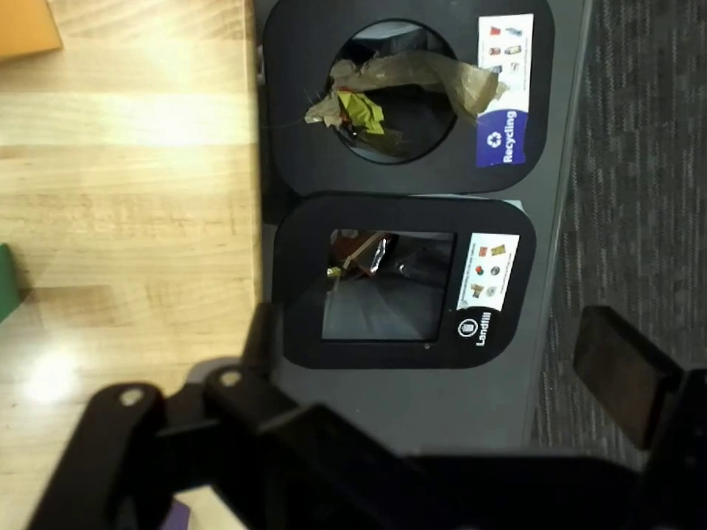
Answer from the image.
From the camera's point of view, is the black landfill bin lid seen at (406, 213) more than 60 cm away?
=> yes
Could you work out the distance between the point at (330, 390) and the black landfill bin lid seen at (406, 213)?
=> approximately 80 cm
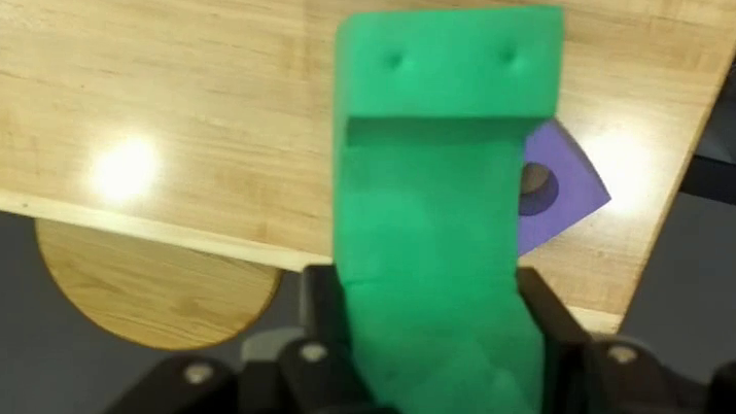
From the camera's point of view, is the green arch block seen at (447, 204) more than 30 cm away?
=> no
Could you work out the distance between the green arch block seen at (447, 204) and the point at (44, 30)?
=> approximately 45 cm
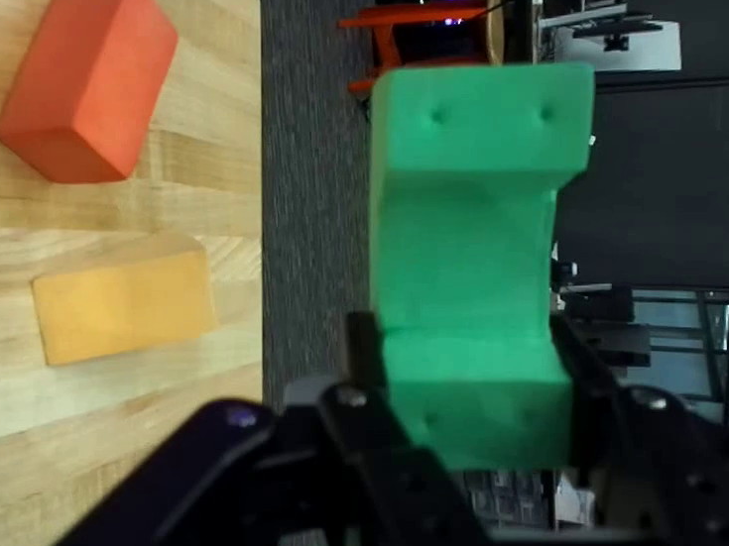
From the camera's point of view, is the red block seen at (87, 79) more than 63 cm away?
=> no
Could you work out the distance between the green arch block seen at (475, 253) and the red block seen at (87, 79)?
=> approximately 17 cm
